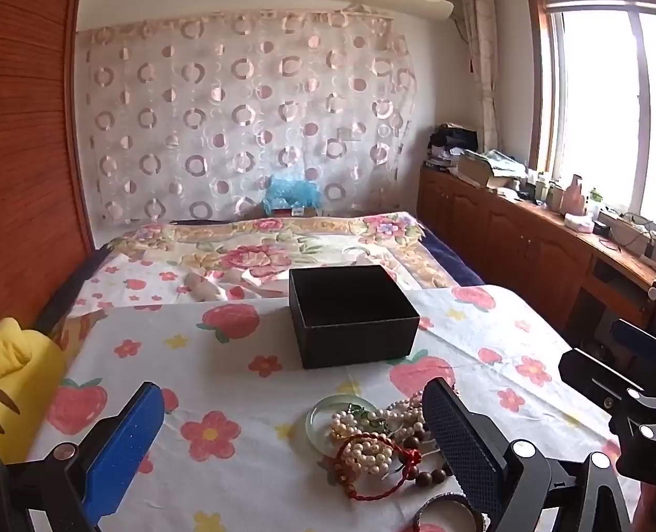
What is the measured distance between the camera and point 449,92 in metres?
2.080

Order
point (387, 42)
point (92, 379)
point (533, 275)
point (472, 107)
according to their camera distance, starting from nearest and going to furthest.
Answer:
point (92, 379) < point (533, 275) < point (387, 42) < point (472, 107)

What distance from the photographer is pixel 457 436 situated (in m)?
0.078

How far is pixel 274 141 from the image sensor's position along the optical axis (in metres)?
2.009

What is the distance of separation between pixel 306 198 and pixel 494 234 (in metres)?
1.200

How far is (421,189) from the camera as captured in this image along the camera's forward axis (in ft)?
7.676

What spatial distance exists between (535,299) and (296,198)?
5.157 ft

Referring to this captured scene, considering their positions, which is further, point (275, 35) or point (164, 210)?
point (164, 210)

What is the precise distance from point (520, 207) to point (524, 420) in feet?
4.784

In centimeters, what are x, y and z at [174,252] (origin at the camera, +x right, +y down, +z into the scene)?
(-61.7, -6.3, 118.7)

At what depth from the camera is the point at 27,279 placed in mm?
636

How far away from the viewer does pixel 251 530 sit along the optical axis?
0.544 ft

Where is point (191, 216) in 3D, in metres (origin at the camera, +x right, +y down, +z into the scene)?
(-0.932, -0.359, 2.051)

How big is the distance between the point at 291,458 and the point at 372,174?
2171 millimetres

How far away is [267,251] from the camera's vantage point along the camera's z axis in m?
1.264

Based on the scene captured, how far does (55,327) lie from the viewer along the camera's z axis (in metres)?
0.601

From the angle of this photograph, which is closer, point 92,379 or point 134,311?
point 92,379

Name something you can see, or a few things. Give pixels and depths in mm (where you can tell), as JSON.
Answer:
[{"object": "red cord bracelet", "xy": [377, 466]}, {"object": "flowered cloth", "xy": [241, 527], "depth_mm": 167}, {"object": "pale green bangle", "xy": [325, 417]}]
